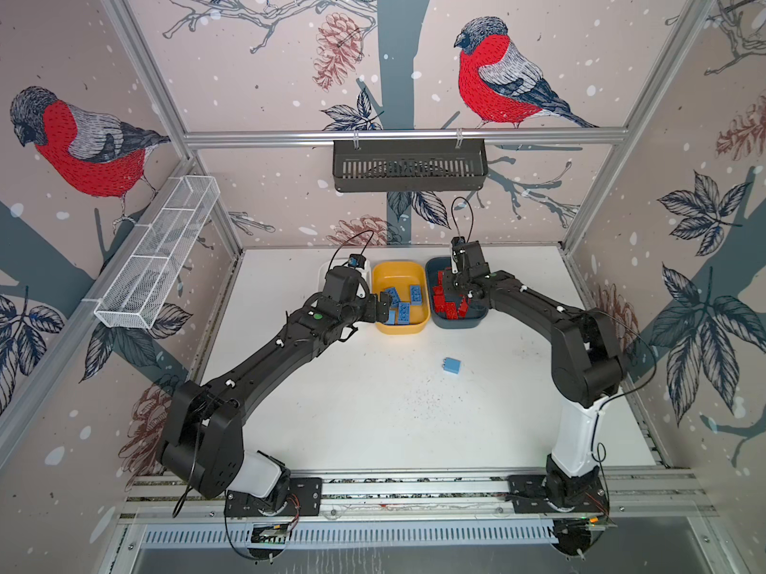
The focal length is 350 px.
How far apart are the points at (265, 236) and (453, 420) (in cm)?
86.3
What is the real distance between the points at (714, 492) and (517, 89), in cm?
102.6
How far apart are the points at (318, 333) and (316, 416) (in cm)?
38.2
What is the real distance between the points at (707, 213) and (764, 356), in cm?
28.7
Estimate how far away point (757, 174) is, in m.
0.611
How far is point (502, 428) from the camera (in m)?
0.840
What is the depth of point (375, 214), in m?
1.186
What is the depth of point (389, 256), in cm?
125.5
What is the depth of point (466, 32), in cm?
79.7
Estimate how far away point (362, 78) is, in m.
0.870
